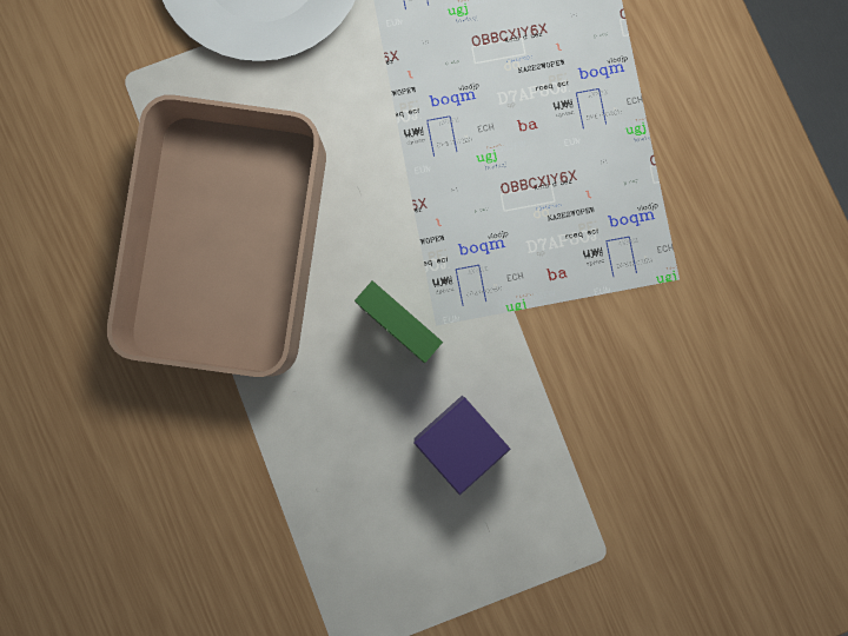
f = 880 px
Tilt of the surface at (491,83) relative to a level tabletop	0°
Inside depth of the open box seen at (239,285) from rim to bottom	5.3 cm
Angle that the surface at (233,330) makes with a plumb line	90°
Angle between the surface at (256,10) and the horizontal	0°
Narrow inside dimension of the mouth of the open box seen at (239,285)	13.5 cm
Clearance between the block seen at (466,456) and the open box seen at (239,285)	11.8 cm
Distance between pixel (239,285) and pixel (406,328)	16.1 cm
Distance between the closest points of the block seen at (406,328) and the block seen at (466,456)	4.1 cm
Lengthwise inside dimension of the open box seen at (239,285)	20.3 cm
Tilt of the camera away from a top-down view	3°
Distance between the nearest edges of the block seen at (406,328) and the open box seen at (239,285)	4.6 cm
